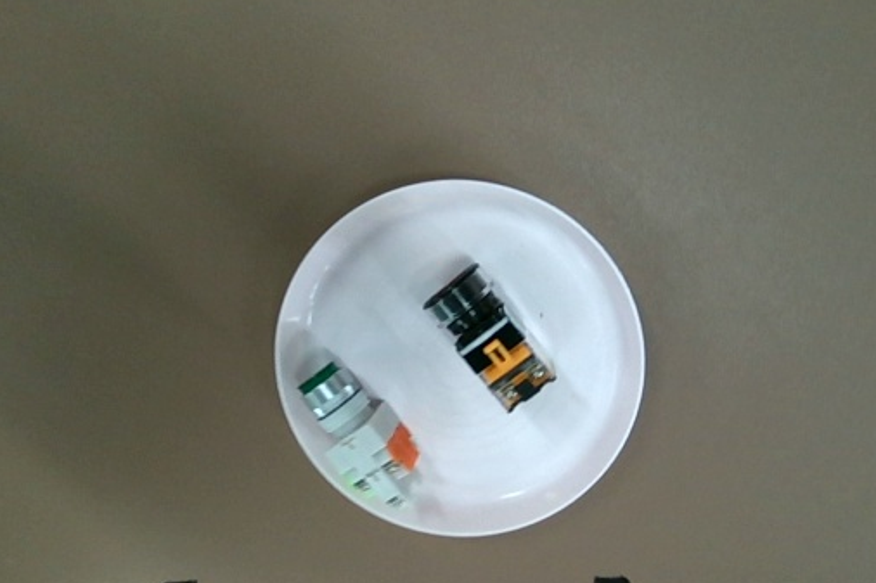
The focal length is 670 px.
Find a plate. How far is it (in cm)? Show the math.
Location: (499, 473)
Edges: (276, 358), (643, 358)
Apparent span = 643 - 276 = 367 px
Physical span ≈ 18.5 cm
Depth = focal length · physical span / apparent span = 670 · 18.5 / 367 = 33.8 cm
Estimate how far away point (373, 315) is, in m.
0.35
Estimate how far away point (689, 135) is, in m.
0.31
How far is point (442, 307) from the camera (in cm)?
31.8
